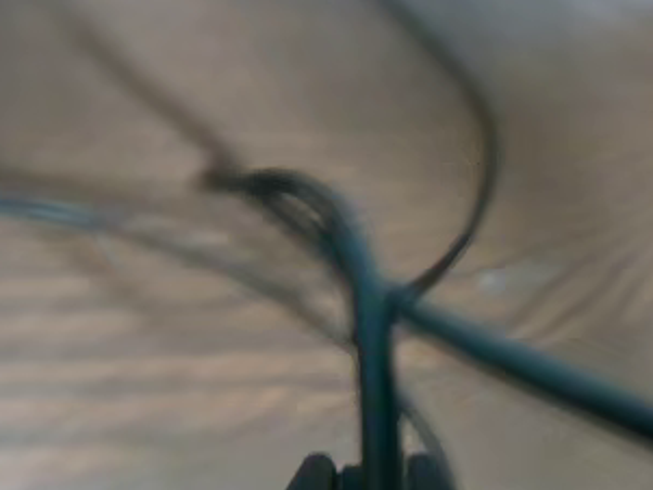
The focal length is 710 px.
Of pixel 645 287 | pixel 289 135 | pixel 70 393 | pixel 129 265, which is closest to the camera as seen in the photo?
pixel 70 393

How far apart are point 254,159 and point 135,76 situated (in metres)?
0.062

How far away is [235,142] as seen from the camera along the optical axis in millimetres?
317

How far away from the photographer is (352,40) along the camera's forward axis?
0.373 meters

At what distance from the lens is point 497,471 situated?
39.1 cm

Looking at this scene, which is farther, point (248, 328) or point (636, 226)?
point (636, 226)

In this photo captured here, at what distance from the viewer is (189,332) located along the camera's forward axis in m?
0.290

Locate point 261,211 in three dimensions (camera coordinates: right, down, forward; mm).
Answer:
(-29, -15, 320)

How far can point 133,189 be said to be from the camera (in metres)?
0.285

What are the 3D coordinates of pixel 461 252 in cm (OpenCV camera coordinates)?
(7.7, 0.4, 40.0)

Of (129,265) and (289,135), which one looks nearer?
(129,265)

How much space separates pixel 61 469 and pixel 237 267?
0.104 metres

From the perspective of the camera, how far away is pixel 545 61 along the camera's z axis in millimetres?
487

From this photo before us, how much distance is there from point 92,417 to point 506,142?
29.9 cm

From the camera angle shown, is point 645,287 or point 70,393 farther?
point 645,287

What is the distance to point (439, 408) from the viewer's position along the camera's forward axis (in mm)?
368

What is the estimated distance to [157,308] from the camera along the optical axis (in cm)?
28.3

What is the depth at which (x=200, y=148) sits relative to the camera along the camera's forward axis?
30.6 cm

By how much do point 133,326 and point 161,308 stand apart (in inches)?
0.52

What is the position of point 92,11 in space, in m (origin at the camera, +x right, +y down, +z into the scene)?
(-0.093, -0.093, 0.285)

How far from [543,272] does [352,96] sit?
0.177 meters

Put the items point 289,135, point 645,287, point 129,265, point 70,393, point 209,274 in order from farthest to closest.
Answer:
1. point 645,287
2. point 289,135
3. point 209,274
4. point 129,265
5. point 70,393

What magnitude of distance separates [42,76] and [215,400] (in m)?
0.142
